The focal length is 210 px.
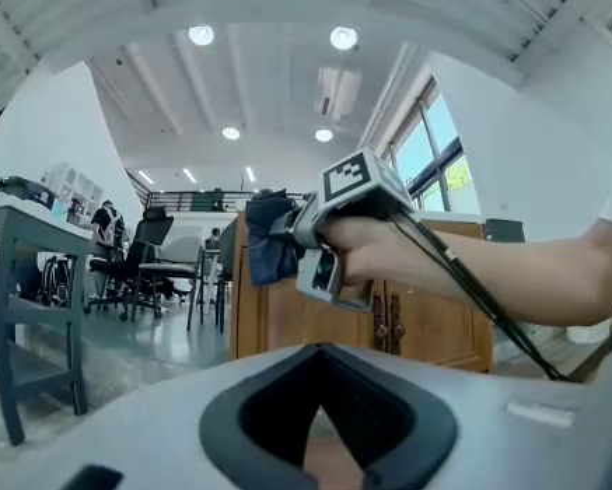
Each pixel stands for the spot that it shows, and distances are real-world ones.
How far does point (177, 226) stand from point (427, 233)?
7.483 m

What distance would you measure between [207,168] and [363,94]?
220.00 inches

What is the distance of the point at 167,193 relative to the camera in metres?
6.450

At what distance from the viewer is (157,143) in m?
6.466

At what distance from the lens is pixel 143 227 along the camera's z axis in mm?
1980

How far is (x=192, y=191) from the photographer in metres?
6.999

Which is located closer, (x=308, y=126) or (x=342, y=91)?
(x=342, y=91)

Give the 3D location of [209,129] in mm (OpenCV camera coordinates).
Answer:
(-3546, -4201, 6752)

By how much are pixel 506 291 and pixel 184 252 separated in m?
2.104

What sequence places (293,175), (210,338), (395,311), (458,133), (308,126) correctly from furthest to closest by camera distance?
(293,175)
(308,126)
(458,133)
(210,338)
(395,311)

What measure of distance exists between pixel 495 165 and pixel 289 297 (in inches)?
123.22

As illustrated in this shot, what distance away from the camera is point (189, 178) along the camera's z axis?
273.52 inches

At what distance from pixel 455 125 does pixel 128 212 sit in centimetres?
641.5

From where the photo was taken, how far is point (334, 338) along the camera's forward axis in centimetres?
36.9

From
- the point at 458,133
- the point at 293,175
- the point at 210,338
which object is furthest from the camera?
the point at 293,175

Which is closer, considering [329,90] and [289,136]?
[329,90]

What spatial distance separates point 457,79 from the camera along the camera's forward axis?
235.0cm

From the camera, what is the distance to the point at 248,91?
5.319 meters

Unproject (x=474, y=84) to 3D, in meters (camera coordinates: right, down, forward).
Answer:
(2.403, -2.310, 2.061)

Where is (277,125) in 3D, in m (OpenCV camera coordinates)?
(-0.969, -4.068, 6.556)

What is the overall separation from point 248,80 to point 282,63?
3.791 feet

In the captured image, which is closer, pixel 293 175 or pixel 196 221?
pixel 196 221

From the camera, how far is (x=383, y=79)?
424.4 cm
